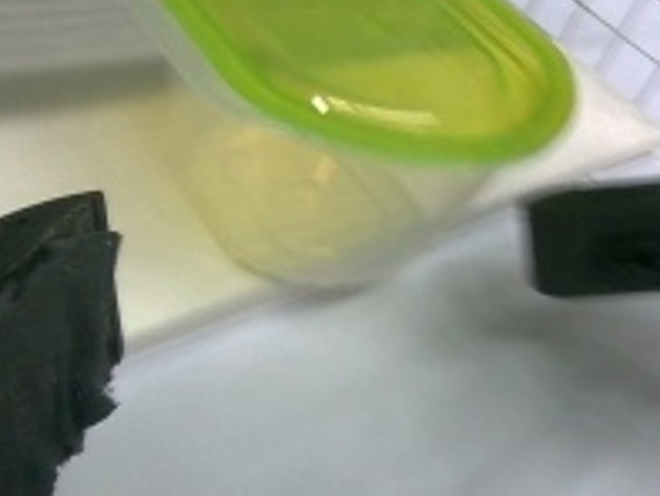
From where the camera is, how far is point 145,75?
8.99 inches

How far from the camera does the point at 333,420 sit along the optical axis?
18.4cm

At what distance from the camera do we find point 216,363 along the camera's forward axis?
185 mm

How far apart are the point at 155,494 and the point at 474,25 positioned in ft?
0.459

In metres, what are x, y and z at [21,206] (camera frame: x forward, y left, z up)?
(0.182, 0.073, 0.010)

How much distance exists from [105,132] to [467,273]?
0.118 m

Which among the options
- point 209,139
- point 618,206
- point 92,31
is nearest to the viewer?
point 618,206

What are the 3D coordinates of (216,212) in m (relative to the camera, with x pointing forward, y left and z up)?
(0.197, 0.030, 0.010)

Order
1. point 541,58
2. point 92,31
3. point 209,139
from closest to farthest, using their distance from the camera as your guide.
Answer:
point 541,58 < point 209,139 < point 92,31

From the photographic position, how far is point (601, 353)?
0.229 meters

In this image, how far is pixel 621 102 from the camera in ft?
1.055

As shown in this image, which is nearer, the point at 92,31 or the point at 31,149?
the point at 31,149

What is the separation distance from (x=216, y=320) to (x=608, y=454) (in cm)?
11.5

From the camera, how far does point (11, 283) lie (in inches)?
2.50

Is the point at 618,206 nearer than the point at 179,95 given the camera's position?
Yes

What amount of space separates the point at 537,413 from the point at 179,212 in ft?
0.372

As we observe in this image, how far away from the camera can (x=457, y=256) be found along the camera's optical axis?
23.8cm

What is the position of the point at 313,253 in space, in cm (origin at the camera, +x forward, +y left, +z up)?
(19.8, 0.4, -0.1)

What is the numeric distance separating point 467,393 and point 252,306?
0.064 m

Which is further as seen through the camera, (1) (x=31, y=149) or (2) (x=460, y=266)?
(2) (x=460, y=266)

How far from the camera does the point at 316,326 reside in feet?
0.663

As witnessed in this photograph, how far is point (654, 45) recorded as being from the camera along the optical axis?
411mm

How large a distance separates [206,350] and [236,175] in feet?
0.156
